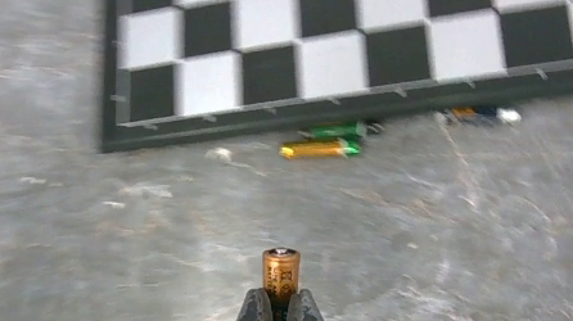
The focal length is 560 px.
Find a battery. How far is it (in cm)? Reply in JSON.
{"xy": [338, 147], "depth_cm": 30.6}
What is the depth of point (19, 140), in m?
0.36
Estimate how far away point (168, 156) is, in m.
0.34
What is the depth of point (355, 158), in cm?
31.3
